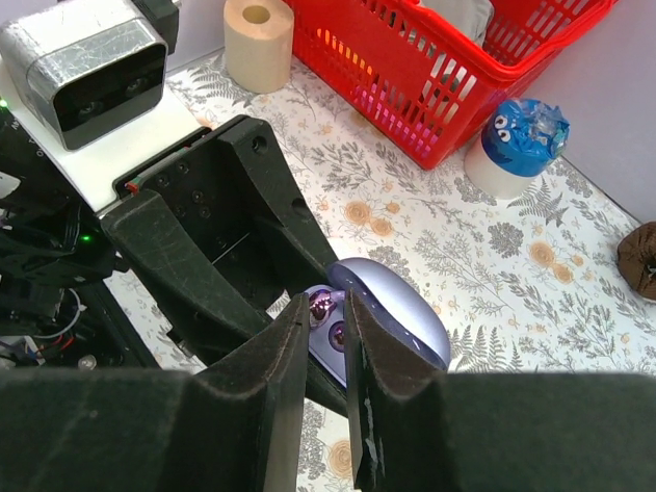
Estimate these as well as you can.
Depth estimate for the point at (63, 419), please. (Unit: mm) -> 32
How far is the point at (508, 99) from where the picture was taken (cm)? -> 60.8
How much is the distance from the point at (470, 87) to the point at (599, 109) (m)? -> 0.310
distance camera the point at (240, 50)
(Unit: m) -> 0.611
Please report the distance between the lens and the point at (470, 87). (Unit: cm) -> 48.3
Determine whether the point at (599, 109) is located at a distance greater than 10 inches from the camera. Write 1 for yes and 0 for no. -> 1
